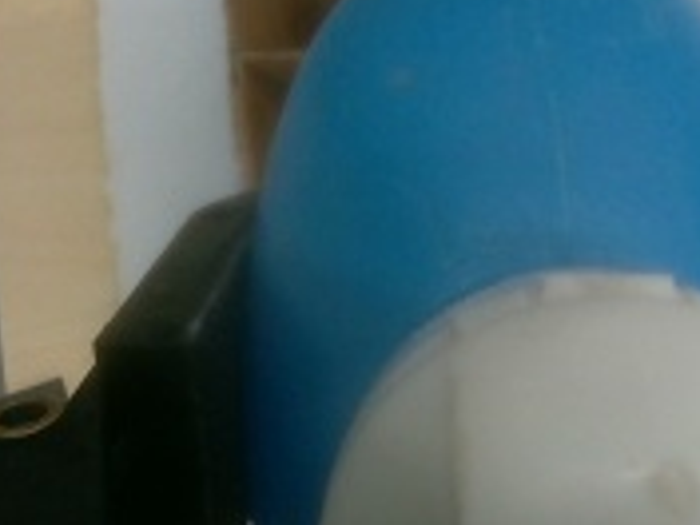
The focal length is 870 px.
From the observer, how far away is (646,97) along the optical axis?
0.079m

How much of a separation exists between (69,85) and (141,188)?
0.079m

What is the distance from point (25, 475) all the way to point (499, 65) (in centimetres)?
5.4

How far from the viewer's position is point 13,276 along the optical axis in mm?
524

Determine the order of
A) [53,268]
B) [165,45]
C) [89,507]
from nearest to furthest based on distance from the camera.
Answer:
[89,507] → [165,45] → [53,268]

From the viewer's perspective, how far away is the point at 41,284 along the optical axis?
0.521 meters

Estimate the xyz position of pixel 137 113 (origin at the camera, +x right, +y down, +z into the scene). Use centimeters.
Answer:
(-11.6, -8.3, 48.8)

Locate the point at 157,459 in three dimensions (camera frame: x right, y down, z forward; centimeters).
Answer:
(-1.7, 1.7, 7.9)

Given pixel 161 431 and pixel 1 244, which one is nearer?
pixel 161 431

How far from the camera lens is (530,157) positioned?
0.248ft

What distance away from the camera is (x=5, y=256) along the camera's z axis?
524 mm

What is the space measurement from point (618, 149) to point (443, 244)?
0.018 meters

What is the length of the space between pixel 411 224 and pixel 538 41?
23 mm

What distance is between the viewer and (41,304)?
522mm

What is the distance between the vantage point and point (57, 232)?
20.33 inches

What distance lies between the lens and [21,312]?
0.524m

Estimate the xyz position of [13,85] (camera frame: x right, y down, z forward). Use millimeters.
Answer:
(-194, -104, 518)

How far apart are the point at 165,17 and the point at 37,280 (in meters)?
0.169

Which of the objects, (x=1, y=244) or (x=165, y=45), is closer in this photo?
(x=165, y=45)

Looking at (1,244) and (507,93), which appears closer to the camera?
(507,93)

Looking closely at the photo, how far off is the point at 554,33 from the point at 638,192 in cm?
1.9

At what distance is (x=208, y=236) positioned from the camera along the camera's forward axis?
9.5cm

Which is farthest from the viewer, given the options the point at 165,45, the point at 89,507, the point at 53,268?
the point at 53,268
